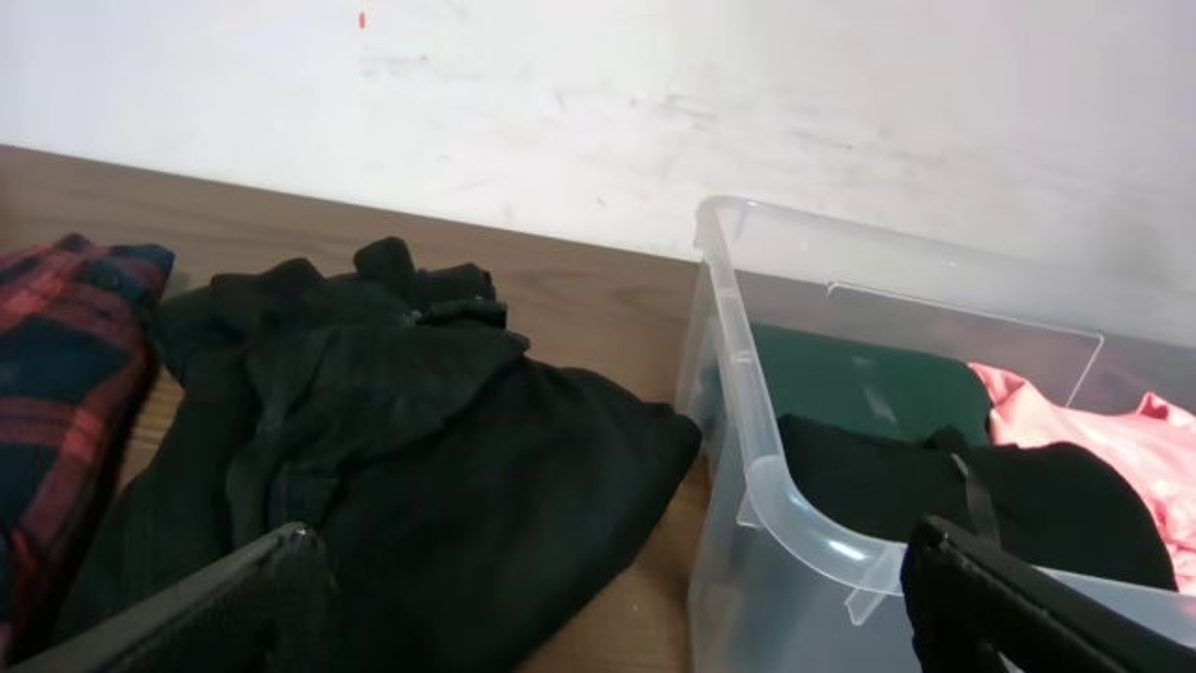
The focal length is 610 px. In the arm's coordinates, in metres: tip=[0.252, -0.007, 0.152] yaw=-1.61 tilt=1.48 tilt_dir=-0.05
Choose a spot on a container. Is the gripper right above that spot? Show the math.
Container: at (795, 586)
Going straight down, the gripper lands: below the picture
Error right in the picture: about 0.071 m
Error up in the picture: about 0.050 m
Picture right, in the arm's axes = (cos(yaw), sin(yaw)) = (cos(-1.61), sin(-1.61)) = (-0.039, -0.999)
Picture up, in the arm's axes = (-sin(yaw), cos(yaw)) = (0.999, -0.039)
Move = error right * picture right + error up * picture up = 0.071 * (-0.039, -0.999) + 0.050 * (0.999, -0.039) = (0.047, -0.073) m
Target = tip + move = (0.252, -0.007) + (0.047, -0.073) = (0.299, -0.080) m
Length of the move = sqrt(0.047^2 + (-0.073)^2) = 0.087 m
Lined up (within 0.02 m)? 0.087 >= 0.02, so no
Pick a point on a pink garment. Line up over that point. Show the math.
Pink garment: at (1144, 440)
Going straight down, the gripper lands: below the picture
Error right in the picture: about 0.361 m
Error up in the picture: about 0.222 m
Picture right, in the arm's axes = (cos(yaw), sin(yaw)) = (cos(-1.61), sin(-1.61)) = (-0.039, -0.999)
Picture up, in the arm's axes = (-sin(yaw), cos(yaw)) = (0.999, -0.039)
Move = error right * picture right + error up * picture up = 0.361 * (-0.039, -0.999) + 0.222 * (0.999, -0.039) = (0.208, -0.369) m
Target = tip + move = (0.252, -0.007) + (0.208, -0.369) = (0.460, -0.376) m
Length of the move = sqrt(0.208^2 + (-0.369)^2) = 0.424 m
Already lined up (within 0.02 m)? 0.424 >= 0.02, so no
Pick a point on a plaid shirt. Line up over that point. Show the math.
Plaid shirt: at (81, 288)
Going straight down, the gripper lands: below the picture
Error right in the picture: about -0.260 m
Error up in the picture: about 0.223 m
Picture right, in the arm's axes = (cos(yaw), sin(yaw)) = (cos(-1.61), sin(-1.61)) = (-0.039, -0.999)
Picture up, in the arm's axes = (-sin(yaw), cos(yaw)) = (0.999, -0.039)
Move = error right * picture right + error up * picture up = -0.260 * (-0.039, -0.999) + 0.223 * (0.999, -0.039) = (0.233, 0.251) m
Target = tip + move = (0.252, -0.007) + (0.233, 0.251) = (0.485, 0.244) m
Length of the move = sqrt(0.233^2 + 0.251^2) = 0.342 m
Already lined up (within 0.02 m)? 0.342 >= 0.02, so no
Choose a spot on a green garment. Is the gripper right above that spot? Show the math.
Green garment: at (882, 391)
Going straight down, the gripper lands: below the picture
Error right in the picture: about 0.178 m
Error up in the picture: about 0.210 m
Picture right, in the arm's axes = (cos(yaw), sin(yaw)) = (cos(-1.61), sin(-1.61)) = (-0.039, -0.999)
Picture up, in the arm's axes = (-sin(yaw), cos(yaw)) = (0.999, -0.039)
Move = error right * picture right + error up * picture up = 0.178 * (-0.039, -0.999) + 0.210 * (0.999, -0.039) = (0.203, -0.186) m
Target = tip + move = (0.252, -0.007) + (0.203, -0.186) = (0.455, -0.193) m
Length of the move = sqrt(0.203^2 + (-0.186)^2) = 0.275 m
Lined up (within 0.02 m)? 0.275 >= 0.02, so no
